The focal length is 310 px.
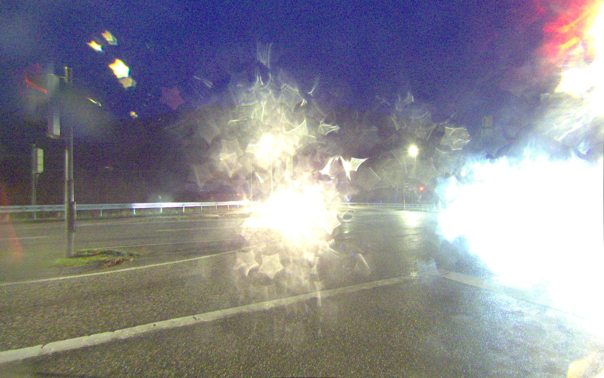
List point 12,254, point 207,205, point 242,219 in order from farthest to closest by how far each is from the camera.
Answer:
point 207,205 → point 242,219 → point 12,254

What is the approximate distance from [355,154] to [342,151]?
111 cm

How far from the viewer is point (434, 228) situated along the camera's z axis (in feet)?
40.2

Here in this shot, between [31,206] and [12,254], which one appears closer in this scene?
[12,254]

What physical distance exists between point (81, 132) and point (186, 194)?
93.0 ft

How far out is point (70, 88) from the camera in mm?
6209

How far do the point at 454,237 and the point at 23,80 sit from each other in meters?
11.3

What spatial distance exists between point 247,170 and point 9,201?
12.7m

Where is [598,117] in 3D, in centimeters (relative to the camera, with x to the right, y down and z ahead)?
(1479, -358, 1554)

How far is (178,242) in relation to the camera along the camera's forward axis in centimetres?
824

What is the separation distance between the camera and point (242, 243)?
837 cm

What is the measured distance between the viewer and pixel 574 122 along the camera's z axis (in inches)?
635

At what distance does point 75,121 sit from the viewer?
20.5 ft

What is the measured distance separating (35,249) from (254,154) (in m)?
13.8

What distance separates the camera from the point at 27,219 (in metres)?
14.9

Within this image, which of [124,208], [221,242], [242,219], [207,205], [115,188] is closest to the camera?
[221,242]

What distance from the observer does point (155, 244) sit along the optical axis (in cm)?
793

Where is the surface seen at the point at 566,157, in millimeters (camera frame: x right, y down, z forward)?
(13924, -1691, 16451)

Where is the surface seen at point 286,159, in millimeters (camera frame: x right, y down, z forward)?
(-1087, -1898, 19046)

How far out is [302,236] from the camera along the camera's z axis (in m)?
9.66

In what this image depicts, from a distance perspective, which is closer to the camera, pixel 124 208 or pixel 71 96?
pixel 71 96

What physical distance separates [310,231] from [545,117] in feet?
50.2

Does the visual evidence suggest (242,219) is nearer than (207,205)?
Yes
